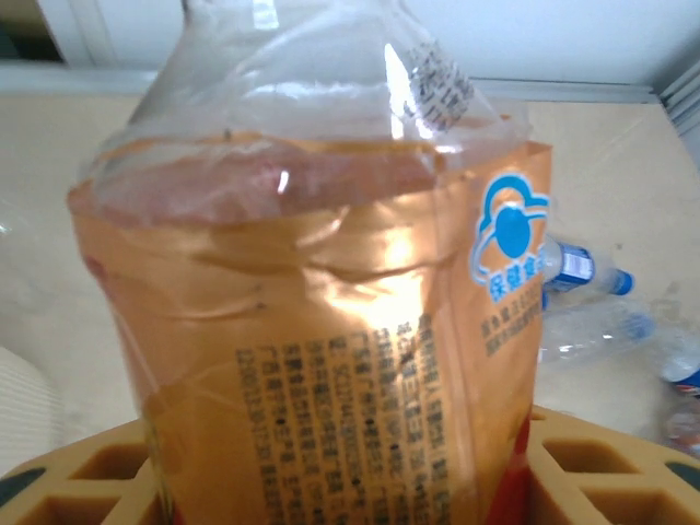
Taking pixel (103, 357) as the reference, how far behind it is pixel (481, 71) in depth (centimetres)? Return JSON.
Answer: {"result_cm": 32.1}
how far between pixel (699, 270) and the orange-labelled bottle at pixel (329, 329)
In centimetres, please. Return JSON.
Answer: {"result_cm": 72.6}
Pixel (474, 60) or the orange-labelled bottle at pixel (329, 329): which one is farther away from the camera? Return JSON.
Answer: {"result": "pixel (474, 60)"}
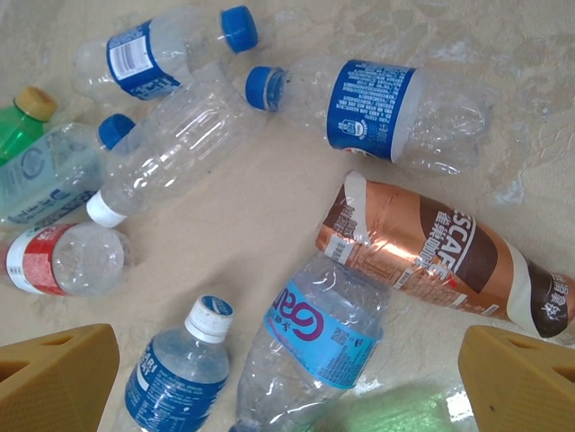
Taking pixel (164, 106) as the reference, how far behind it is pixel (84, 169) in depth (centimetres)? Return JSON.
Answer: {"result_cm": 4.8}
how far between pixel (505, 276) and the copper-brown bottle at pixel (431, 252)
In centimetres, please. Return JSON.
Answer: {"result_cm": 3.9}
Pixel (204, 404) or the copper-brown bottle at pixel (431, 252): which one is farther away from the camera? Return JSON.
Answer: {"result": "pixel (204, 404)"}
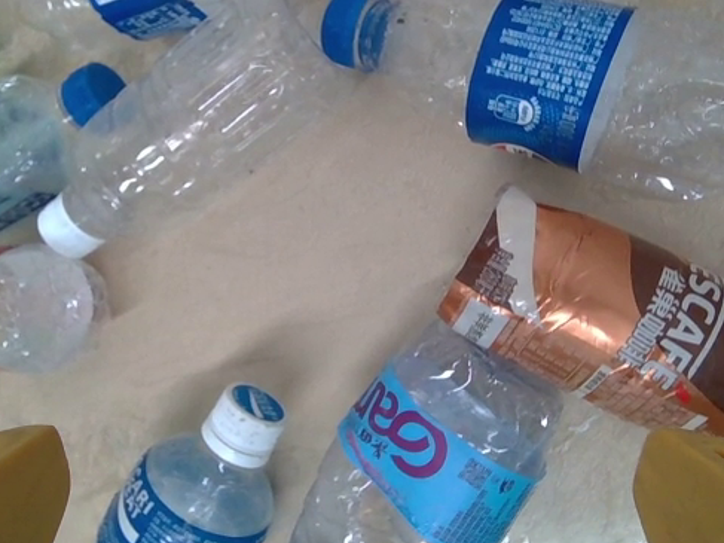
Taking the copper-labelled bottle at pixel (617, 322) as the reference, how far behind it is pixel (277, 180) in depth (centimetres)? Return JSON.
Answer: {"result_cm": 10.6}
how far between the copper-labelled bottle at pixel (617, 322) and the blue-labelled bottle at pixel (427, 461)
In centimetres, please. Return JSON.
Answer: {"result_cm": 7.9}
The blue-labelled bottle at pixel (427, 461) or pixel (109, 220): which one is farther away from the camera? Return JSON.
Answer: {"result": "pixel (109, 220)"}
